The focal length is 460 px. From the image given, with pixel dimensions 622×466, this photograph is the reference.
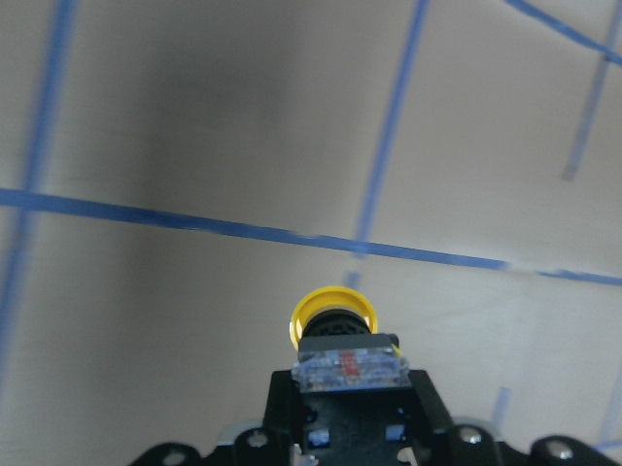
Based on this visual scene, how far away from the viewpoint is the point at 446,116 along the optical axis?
1.200 ft

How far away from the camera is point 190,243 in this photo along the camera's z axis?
0.303 metres

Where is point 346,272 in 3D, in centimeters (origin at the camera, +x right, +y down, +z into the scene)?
(2.2, 3.1, 35.5)

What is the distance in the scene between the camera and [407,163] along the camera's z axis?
1.179ft

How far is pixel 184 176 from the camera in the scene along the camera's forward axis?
11.51 inches

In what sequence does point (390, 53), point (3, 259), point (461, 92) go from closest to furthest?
1. point (3, 259)
2. point (390, 53)
3. point (461, 92)

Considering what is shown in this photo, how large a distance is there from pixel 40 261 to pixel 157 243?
0.067 meters

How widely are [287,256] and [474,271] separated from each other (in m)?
0.183

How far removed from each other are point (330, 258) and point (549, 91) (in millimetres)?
251

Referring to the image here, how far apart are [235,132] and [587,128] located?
34.0cm

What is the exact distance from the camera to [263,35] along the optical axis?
0.969 feet

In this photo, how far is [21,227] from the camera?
10.29 inches

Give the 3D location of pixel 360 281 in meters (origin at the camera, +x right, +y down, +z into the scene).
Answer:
(0.033, 0.039, 0.363)

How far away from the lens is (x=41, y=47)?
0.816 feet

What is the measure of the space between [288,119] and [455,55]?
0.149m

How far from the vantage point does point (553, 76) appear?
40.2 centimetres

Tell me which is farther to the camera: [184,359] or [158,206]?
[184,359]

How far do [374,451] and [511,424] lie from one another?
41.7 cm

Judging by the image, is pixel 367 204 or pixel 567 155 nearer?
pixel 367 204

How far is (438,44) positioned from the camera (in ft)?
1.148

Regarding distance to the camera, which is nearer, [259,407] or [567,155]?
[259,407]

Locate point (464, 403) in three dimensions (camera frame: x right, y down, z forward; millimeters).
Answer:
(140, 164, 437)

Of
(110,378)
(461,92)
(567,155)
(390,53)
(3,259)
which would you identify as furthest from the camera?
(567,155)
